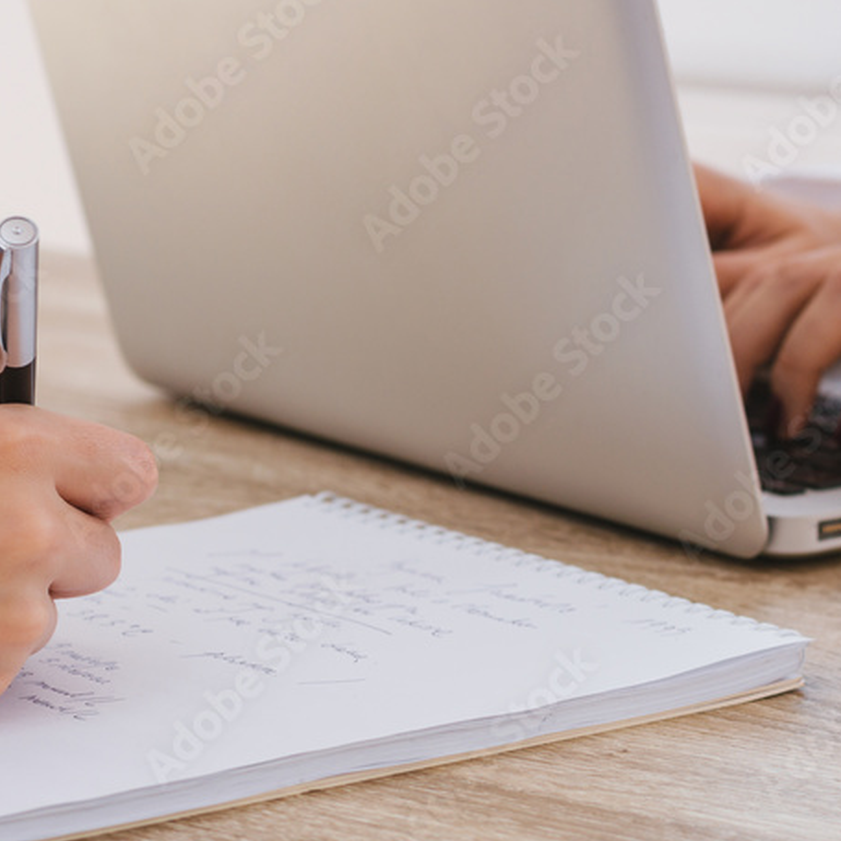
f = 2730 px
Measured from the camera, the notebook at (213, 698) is 0.677 m away.
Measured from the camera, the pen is 0.672 m away.
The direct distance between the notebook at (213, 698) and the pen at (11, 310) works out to 0.108 m.
